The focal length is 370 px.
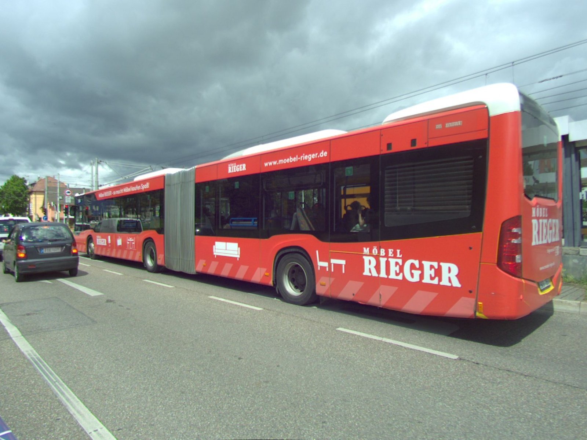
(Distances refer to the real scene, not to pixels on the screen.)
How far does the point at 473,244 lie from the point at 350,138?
2244mm

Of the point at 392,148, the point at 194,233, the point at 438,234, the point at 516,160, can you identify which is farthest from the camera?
the point at 194,233

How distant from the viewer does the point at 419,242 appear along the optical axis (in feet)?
15.9

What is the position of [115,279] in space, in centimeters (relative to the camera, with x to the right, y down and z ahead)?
(-489, 160, 967)

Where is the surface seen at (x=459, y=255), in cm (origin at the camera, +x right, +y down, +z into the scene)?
(196, 40, 452)

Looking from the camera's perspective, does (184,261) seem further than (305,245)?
Yes

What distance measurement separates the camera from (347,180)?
848 cm

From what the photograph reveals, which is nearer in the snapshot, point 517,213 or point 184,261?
point 517,213

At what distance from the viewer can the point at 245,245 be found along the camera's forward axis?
7.33 m

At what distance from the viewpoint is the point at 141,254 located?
36.0 ft

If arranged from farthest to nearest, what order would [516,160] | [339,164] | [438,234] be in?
[339,164]
[438,234]
[516,160]

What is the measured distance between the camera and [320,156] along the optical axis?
602 cm

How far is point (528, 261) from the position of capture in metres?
4.21

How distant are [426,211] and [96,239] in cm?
1317

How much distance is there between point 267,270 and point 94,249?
411 inches

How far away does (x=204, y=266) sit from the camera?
8404 mm

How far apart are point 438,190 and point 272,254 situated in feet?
10.3

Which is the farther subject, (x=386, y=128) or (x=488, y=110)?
(x=386, y=128)

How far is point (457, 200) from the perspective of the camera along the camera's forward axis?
4692mm

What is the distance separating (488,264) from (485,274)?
0.37ft

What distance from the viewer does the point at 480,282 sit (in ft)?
14.4

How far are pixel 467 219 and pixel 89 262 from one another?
46.2ft

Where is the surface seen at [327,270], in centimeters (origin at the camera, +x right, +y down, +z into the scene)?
(53, 78, 587)
